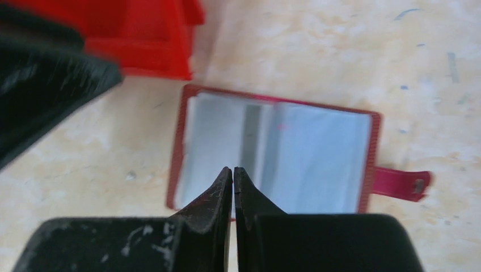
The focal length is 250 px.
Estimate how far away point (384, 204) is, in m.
0.191
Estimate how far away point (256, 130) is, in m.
0.200
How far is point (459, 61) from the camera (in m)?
0.187
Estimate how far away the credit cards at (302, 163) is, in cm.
20.0
